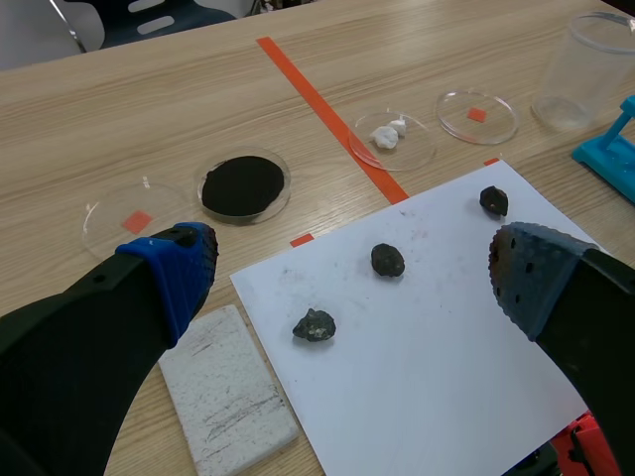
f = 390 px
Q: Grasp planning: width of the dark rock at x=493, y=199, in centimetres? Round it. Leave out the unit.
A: 3
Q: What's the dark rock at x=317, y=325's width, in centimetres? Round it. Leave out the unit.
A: 2
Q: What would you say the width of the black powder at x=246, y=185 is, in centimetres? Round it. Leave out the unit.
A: 7
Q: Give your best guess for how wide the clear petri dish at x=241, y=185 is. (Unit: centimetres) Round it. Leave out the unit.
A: 9
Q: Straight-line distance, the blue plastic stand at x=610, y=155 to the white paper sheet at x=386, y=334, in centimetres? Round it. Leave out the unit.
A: 31
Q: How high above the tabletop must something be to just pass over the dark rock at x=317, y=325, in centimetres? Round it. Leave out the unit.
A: 2
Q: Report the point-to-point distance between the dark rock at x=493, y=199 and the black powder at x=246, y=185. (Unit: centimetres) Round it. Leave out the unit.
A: 22
